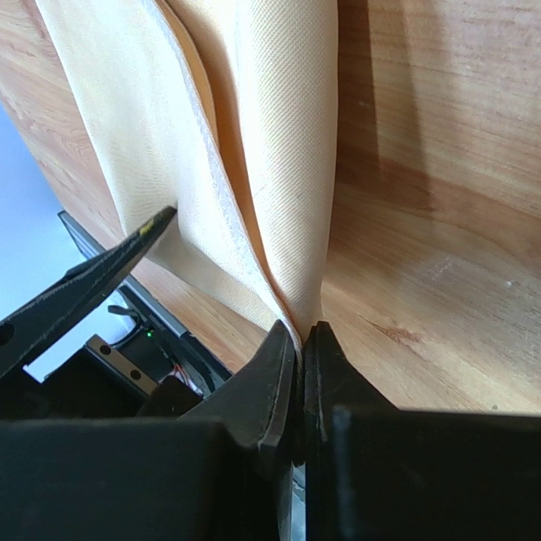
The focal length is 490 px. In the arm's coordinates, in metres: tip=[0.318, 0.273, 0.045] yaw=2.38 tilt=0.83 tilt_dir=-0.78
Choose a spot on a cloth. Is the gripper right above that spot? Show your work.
Cloth: at (201, 76)
Spot straight below the gripper: (366, 272)
Offset right in the picture ~ -0.065 m
Offset up in the picture ~ 0.049 m
Picture right, in the arm's axes = (cos(yaw), sin(yaw)) = (cos(2.38), sin(2.38)) = (-0.724, 0.690)
Picture up, in the arm's axes = (-sin(yaw), cos(yaw)) = (-0.690, -0.724)
Move = offset right * picture right + offset up * picture up = -0.065 * (-0.724, 0.690) + 0.049 * (-0.690, -0.724) = (0.013, -0.080) m
Target = tip + move = (0.318, 0.273) + (0.013, -0.080) = (0.331, 0.193) m
Distance to move = sqrt(0.013**2 + (-0.080)**2) = 0.081 m
Lined up (within 0.02 m)? 0.081 >= 0.02, so no
